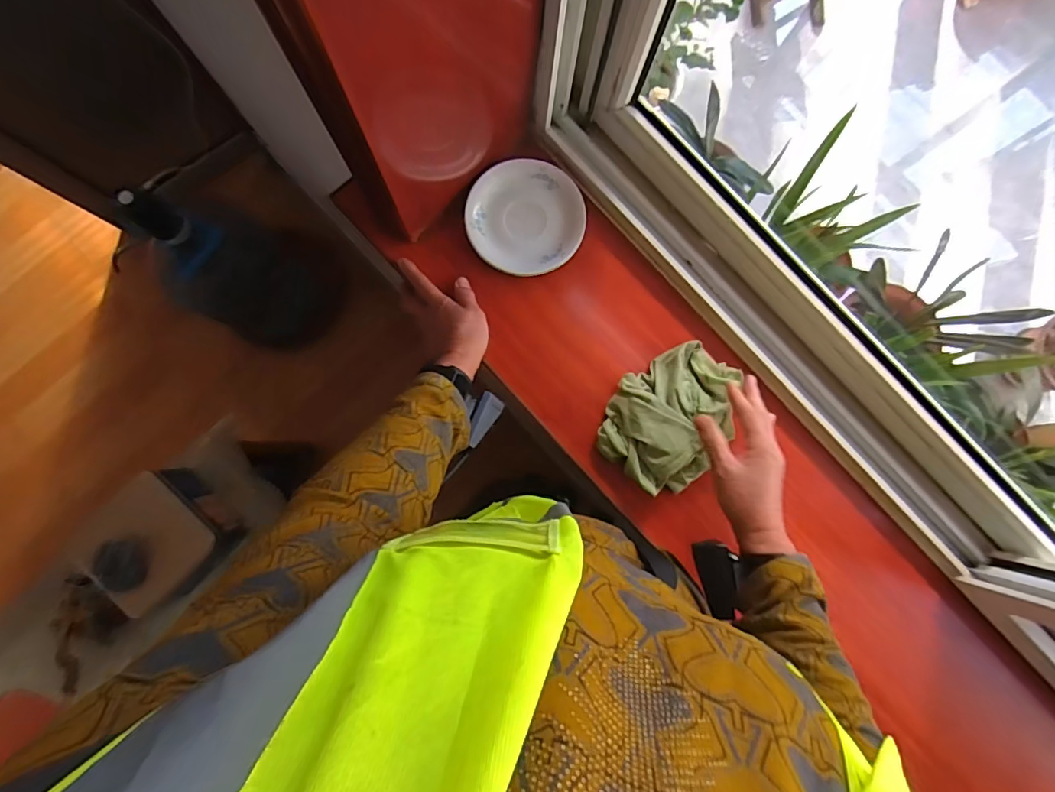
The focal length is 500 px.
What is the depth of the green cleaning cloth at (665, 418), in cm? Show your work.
Edge pixels: (738, 369), (640, 488)
Actual size ≈ 18.1 cm
Apparent size = √((738 - 640)² + (488 - 369)²) = 154 px
Distance = focal length · actual size / apparent size = 500 · 18.1 / 154 = 58.8 cm
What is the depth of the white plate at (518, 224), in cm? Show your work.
Edge pixels: (463, 219), (587, 219)
Actual size ≈ 15.2 cm
Apparent size = 587 - 463 = 124 px
Distance = focal length · actual size / apparent size = 500 · 15.2 / 124 = 61.3 cm
